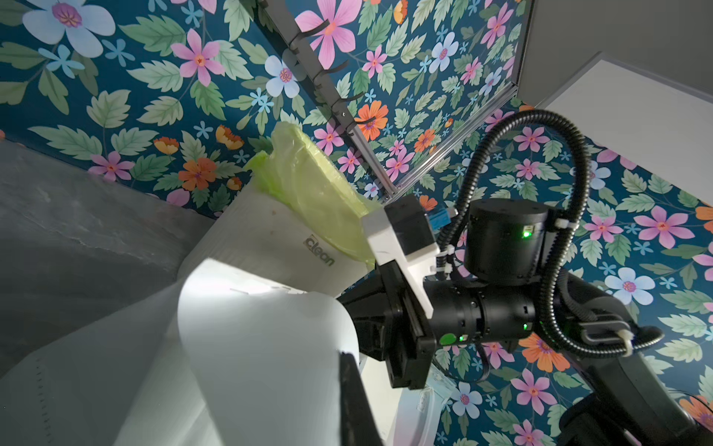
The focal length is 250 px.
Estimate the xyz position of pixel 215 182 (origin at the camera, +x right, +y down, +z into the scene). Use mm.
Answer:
(-300, -92, 583)

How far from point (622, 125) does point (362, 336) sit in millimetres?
1073

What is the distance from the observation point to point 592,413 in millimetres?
277

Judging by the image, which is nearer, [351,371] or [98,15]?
[351,371]

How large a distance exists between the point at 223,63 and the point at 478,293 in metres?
0.508

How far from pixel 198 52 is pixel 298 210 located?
0.318m

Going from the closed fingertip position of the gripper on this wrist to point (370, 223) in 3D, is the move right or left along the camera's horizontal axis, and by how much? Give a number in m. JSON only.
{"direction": "right", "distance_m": 0.019}

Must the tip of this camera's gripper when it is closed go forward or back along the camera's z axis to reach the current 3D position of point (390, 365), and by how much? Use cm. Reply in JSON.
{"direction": "forward", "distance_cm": 12.0}

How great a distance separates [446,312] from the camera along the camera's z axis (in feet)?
0.705

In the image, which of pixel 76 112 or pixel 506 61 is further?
pixel 506 61

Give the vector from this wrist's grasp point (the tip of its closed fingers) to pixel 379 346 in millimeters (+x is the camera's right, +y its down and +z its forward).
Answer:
(32, 52, 130)

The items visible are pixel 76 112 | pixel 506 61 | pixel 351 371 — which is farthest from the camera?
pixel 506 61

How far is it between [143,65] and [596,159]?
1130mm

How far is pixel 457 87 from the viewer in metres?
0.771

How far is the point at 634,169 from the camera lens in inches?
27.64

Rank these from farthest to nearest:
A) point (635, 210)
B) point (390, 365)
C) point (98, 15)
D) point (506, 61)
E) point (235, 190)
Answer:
point (506, 61) > point (635, 210) > point (235, 190) > point (98, 15) > point (390, 365)

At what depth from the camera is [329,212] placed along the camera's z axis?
0.315 m

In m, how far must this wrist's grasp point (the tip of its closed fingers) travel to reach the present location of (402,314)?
0.125

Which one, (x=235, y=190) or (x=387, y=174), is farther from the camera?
(x=387, y=174)

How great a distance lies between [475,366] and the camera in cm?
74.8

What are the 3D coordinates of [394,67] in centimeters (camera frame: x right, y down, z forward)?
(12.3, -36.0, 60.6)

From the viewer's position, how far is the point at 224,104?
47.9 centimetres

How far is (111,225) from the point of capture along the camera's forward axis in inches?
15.27

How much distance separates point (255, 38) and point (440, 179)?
753 millimetres

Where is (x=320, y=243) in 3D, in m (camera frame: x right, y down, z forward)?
(-0.032, 0.024, 0.331)

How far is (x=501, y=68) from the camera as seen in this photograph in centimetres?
80.9

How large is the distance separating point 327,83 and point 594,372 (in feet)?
1.834
